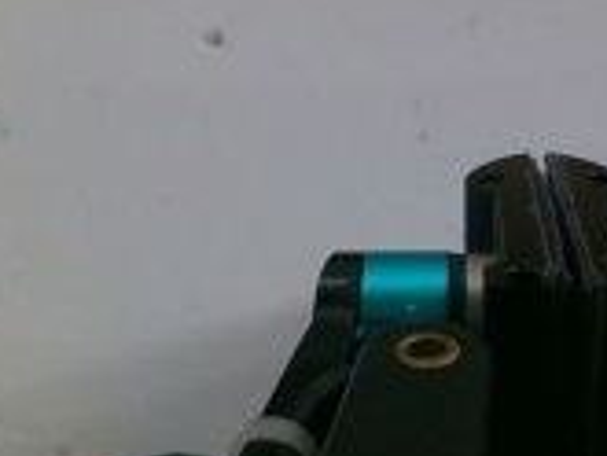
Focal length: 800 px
| measured depth of the spot at pixel column 108, row 215 | 0.169 m |
| range to the spot at pixel column 12, row 34 | 0.195 m |
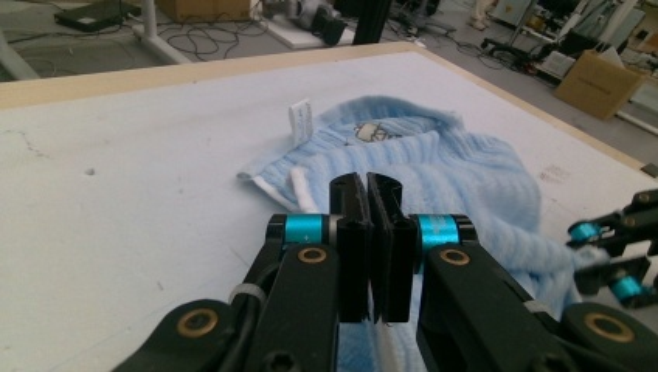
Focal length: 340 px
| measured depth of the spot at pixel column 47, row 62 | 1.408 m |
| range to the white label near column 300, row 120 | 0.266 m |
